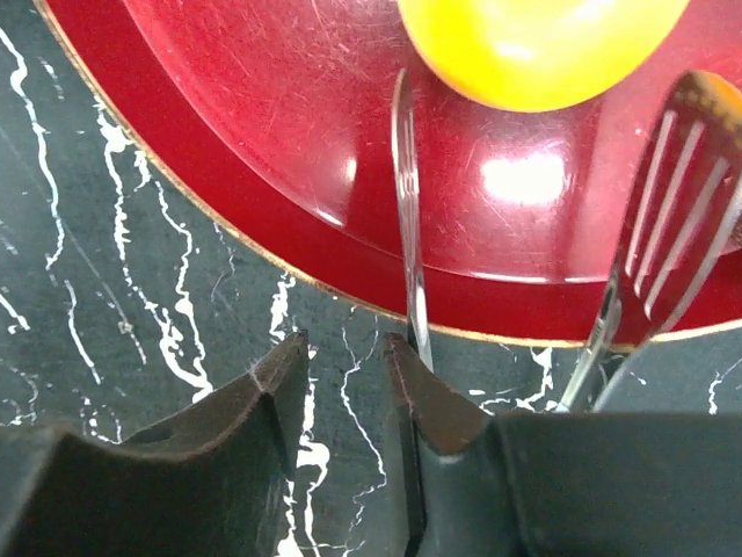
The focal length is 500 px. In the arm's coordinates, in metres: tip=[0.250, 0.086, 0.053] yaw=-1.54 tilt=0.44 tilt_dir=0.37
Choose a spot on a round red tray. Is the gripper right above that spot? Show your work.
Round red tray: pixel (245, 84)
Spot straight below the gripper: (362, 280)
Gap right in the image: about -0.037 m
Gap up in the image: about 0.068 m
Image right, in the arm's axes = (cos(yaw), sin(yaw)) = (cos(-1.54), sin(-1.54)) = (0.031, -1.000)
Image up, in the arm's axes = (-sin(yaw), cos(yaw)) = (1.000, 0.031)
Move = gap right * image right + gap up * image up = -0.037 * (0.031, -1.000) + 0.068 * (1.000, 0.031) = (0.067, 0.039) m
Goal = tip + move = (0.250, 0.086) + (0.067, 0.039) = (0.317, 0.125) m
Distance to move = sqrt(0.067^2 + 0.039^2) = 0.078 m
Lined up (within 0.02 m)? 0.078 >= 0.02, so no
